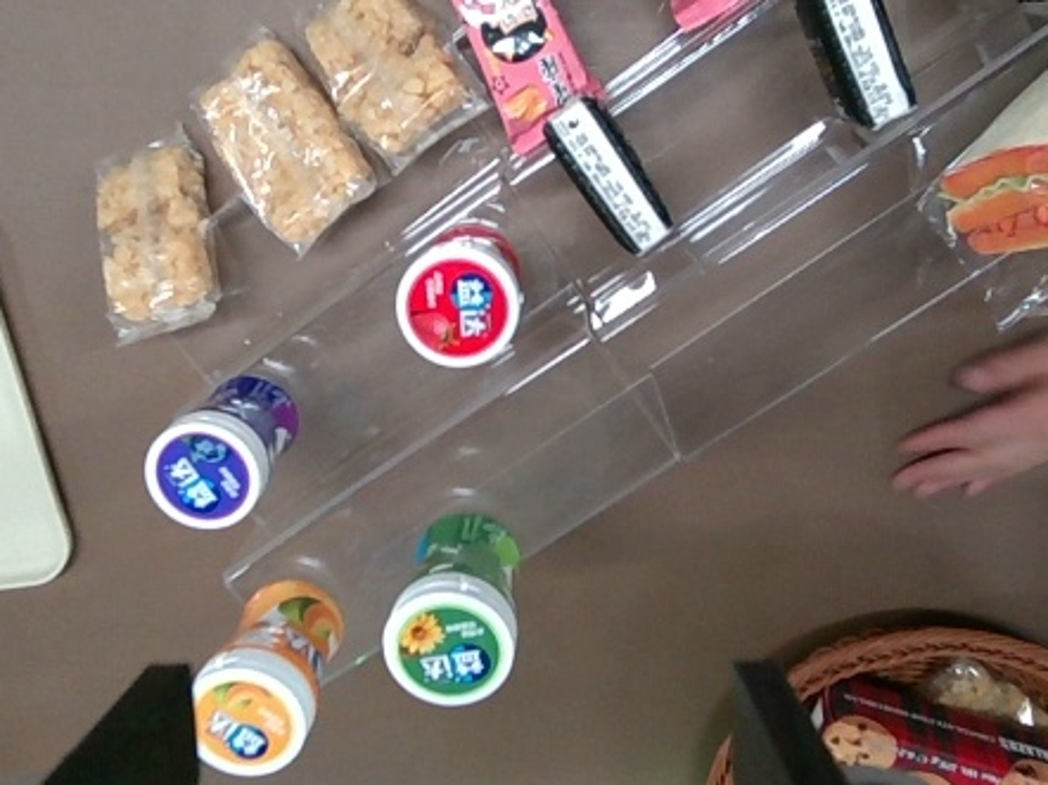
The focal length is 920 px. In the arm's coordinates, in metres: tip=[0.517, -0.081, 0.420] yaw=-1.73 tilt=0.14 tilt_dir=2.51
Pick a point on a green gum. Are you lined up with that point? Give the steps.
Green gum: pixel (451, 624)
Going straight down, the gripper lands at: (560, 270)
Offset right in the picture: about -0.038 m
Offset up in the picture: about -0.109 m
Picture right, in the arm's axes = (cos(yaw), sin(yaw)) = (cos(-1.73), sin(-1.73)) = (-0.159, -0.987)
Picture up, in the arm's axes = (-sin(yaw), cos(yaw)) = (0.987, -0.159)
Move = offset right * picture right + offset up * picture up = -0.038 * (-0.159, -0.987) + (-0.109) * (0.987, -0.159) = (-0.102, 0.055) m
New position = tip + move = (0.517, -0.081) + (-0.102, 0.055) = (0.415, -0.026) m
Length of the move = sqrt((-0.102)^2 + 0.055^2) = 0.116 m
Lined up (within 0.02 m)? 0.116 >= 0.02, so no
